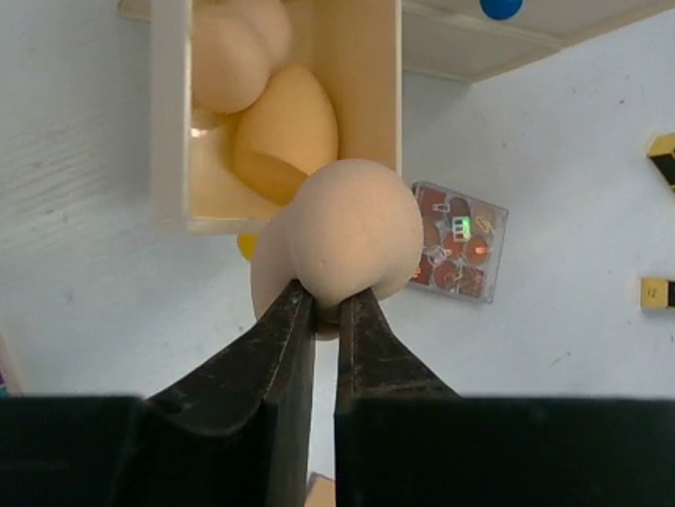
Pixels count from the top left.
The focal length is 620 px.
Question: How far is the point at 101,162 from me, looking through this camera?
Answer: 0.310 m

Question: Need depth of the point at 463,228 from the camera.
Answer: 0.399 m

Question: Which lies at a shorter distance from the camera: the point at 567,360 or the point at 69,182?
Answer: The point at 69,182

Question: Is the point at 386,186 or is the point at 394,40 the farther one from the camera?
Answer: The point at 394,40

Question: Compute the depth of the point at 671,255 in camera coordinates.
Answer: 0.497 m

